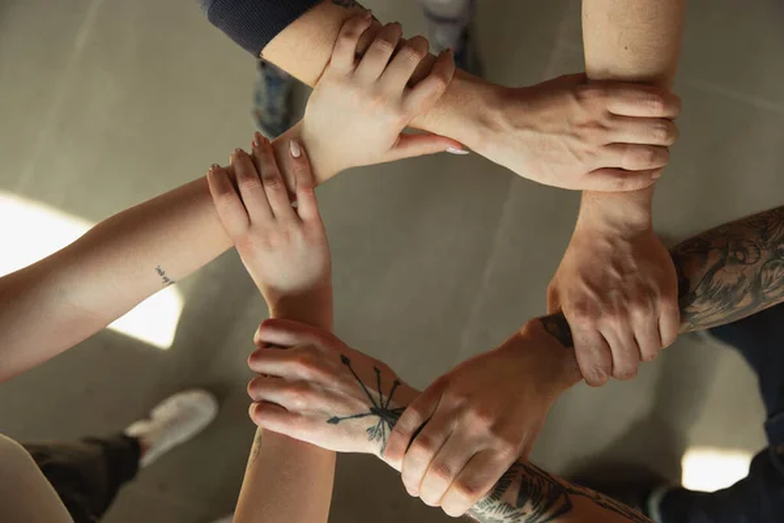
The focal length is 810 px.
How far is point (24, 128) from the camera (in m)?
1.766
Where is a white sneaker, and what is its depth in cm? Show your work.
Position in the image: (174, 422)
Edges: (141, 443), (214, 396)
Size in pixels = √((214 - 141)² + (443 - 396)²) = 87 px
Actual size ≈ 17.0 cm
Distance = focal length · actual size / size in pixels = 810 · 17.0 / 87 = 158.3 cm
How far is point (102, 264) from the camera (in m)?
1.253
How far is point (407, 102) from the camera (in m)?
1.213
